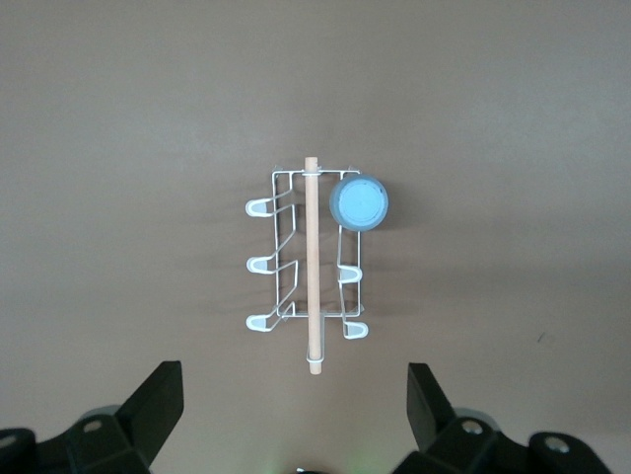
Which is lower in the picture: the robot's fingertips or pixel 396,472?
Pixel 396,472.

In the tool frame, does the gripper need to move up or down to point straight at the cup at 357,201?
Up.

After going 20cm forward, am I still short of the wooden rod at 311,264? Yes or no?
Yes.

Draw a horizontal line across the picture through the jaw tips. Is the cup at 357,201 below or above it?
Above.

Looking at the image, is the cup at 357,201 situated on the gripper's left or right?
Right.

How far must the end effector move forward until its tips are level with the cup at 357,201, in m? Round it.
0.27m.

